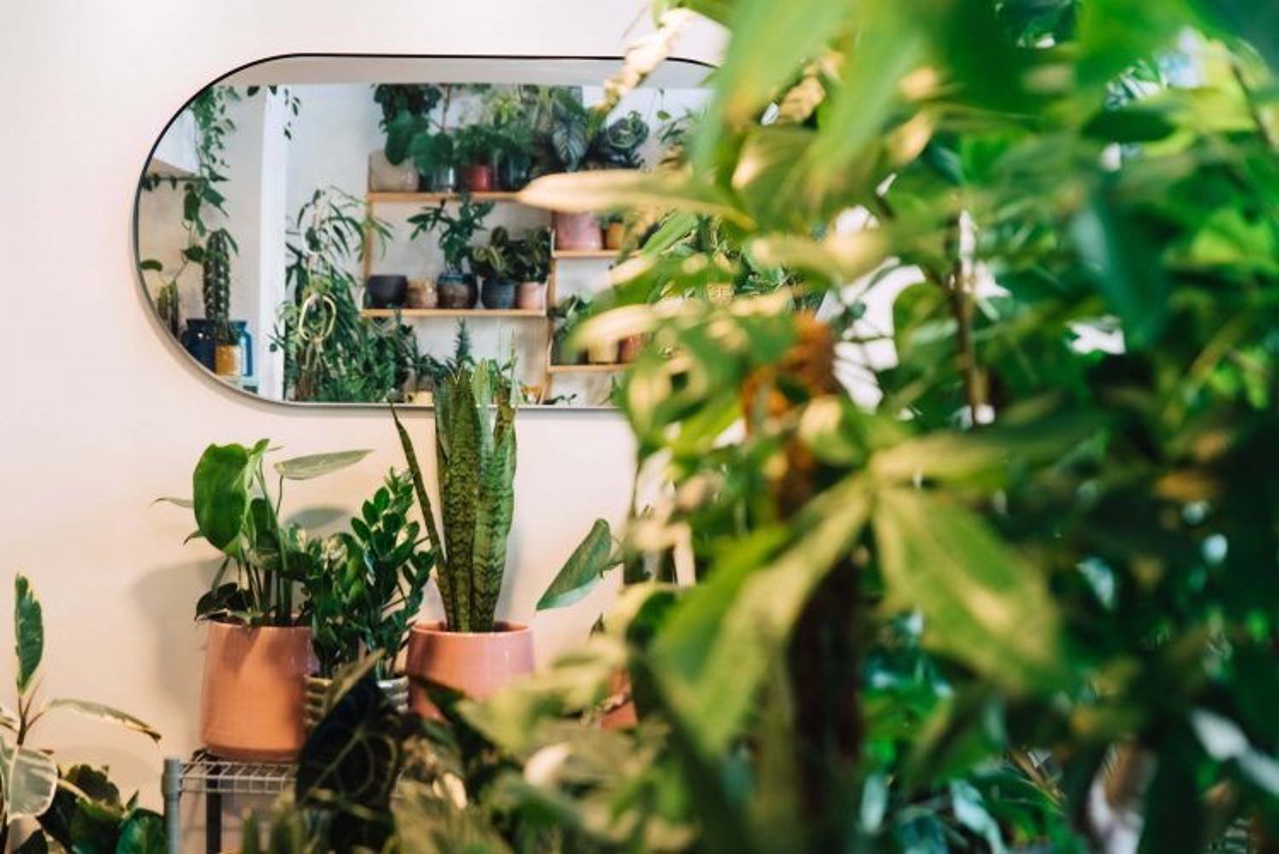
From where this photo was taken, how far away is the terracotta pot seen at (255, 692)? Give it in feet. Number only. 8.4
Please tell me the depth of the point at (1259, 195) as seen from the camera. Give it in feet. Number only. 4.7
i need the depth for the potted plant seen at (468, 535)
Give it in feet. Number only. 8.7
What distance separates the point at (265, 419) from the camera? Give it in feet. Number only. 9.4
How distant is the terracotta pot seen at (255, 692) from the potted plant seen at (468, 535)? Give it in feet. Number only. 1.2
